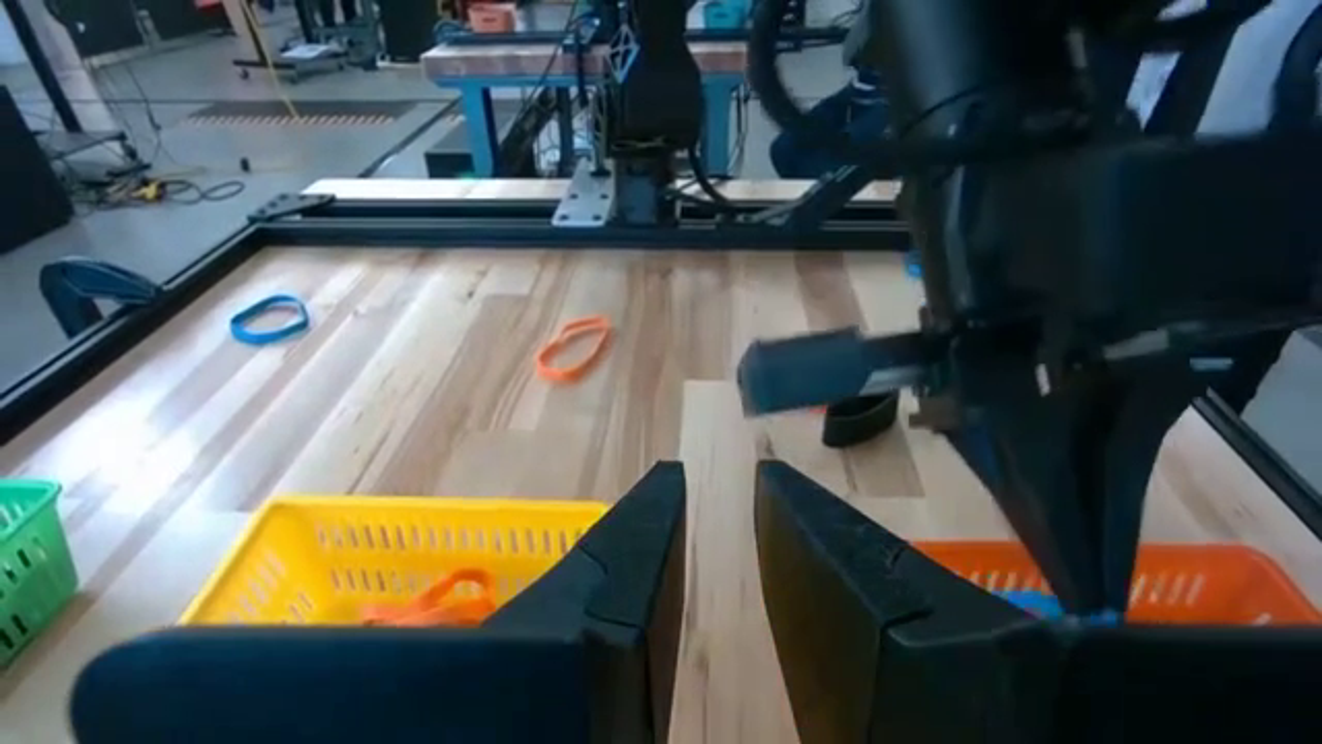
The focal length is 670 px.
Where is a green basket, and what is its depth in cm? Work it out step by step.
Pixel: (38, 577)
Opposite edges: (38, 482), (38, 633)
Apparent size = 633 - 482 = 151 px
Real size ≈ 6.7 cm
Depth = focal length * real size / apparent size = 670 * 6.7 / 151 = 29.7 cm
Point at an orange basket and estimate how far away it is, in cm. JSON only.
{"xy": [1209, 585], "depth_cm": 25.0}
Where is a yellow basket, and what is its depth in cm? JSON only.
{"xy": [333, 554], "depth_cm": 28.8}
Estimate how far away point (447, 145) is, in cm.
216.5
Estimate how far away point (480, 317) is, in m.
0.52
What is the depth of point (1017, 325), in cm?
18.3
